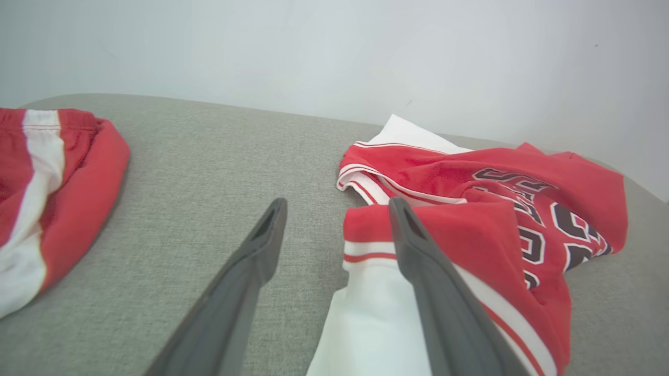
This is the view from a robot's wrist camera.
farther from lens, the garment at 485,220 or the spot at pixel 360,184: the spot at pixel 360,184
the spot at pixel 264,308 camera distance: 152 mm
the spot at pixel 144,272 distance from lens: 153 mm
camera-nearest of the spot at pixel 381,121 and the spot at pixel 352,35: the spot at pixel 352,35
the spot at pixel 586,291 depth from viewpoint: 210 mm
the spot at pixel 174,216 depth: 185 mm
